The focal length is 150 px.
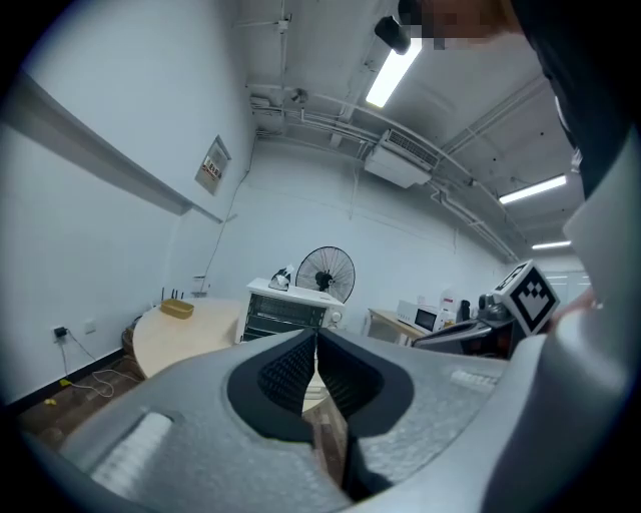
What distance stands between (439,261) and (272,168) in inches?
139.20

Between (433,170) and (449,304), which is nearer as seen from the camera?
(433,170)

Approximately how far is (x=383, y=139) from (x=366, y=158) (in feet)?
1.866

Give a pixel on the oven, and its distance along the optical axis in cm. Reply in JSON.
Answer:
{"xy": [280, 306], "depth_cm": 81.2}

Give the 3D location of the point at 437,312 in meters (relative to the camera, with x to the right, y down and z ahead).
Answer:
(1.120, 0.536, 1.140)

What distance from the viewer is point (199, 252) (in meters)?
1.578

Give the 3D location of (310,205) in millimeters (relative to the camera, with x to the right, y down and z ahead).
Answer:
(-85, -733, 2212)

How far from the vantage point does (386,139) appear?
1.591 metres

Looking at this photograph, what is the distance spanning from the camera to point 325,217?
223.3 cm

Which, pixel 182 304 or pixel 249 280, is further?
pixel 249 280

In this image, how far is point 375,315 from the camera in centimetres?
196.5

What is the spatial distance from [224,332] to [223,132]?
1.924 m

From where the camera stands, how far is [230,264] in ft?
6.331

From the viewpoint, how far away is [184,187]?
1.023 m

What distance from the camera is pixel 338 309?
626 millimetres

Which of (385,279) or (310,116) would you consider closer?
(310,116)

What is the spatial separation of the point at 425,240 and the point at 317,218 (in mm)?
2113

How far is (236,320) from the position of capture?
774 mm
